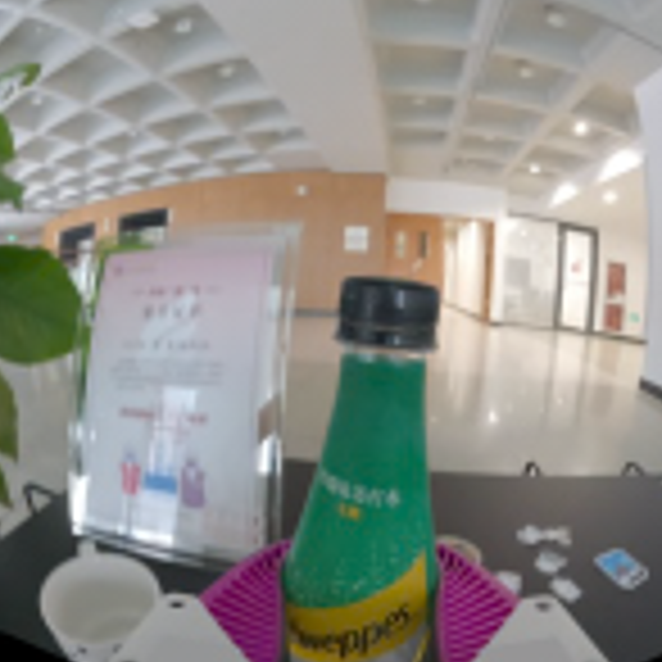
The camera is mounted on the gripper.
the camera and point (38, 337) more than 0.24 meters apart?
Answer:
Yes
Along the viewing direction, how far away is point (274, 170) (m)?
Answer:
Approx. 7.46 meters
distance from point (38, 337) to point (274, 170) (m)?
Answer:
Approx. 7.74 meters
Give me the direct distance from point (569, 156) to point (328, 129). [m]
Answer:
Approx. 3.84 meters
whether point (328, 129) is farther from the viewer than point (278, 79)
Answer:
Yes
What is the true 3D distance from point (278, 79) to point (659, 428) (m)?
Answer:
Approx. 4.57 meters
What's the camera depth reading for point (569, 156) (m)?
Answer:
Approx. 5.16 meters
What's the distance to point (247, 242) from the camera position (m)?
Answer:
Approx. 0.38 meters
